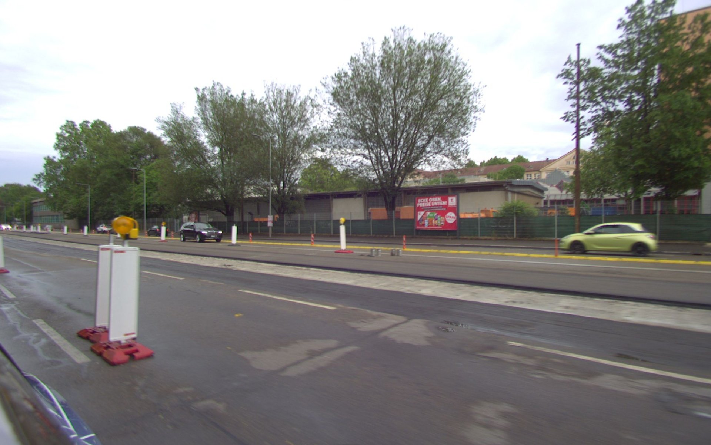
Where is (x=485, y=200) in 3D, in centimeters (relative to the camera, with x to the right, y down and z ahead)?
(1376, -202, 3745)

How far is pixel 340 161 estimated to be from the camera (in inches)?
1341

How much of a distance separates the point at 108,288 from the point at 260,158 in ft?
93.7

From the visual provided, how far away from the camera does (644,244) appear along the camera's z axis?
15.4 m

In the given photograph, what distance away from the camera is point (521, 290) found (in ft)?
26.5

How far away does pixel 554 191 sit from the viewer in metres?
73.4

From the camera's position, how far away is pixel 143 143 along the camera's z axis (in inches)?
3046

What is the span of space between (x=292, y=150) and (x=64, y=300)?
1209 inches

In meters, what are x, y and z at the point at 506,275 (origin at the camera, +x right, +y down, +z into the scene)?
(4.15, 1.40, 9.82)

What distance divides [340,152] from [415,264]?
72.1 feet

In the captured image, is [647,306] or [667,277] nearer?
[647,306]

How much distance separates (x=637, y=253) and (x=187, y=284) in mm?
17504

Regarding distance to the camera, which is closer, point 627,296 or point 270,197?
point 627,296

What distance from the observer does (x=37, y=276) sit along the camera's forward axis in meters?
13.3

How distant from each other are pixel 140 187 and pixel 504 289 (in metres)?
71.2

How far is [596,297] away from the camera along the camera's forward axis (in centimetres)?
719

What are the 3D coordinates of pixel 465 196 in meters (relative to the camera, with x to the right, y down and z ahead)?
(12.18, -2.53, 38.85)

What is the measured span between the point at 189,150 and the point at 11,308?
38.9 m

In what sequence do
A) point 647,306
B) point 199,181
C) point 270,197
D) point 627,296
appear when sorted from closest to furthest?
point 647,306, point 627,296, point 270,197, point 199,181

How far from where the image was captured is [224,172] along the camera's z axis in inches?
1703

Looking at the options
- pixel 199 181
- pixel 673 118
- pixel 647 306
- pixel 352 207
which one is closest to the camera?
pixel 647 306

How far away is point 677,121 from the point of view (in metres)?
19.4
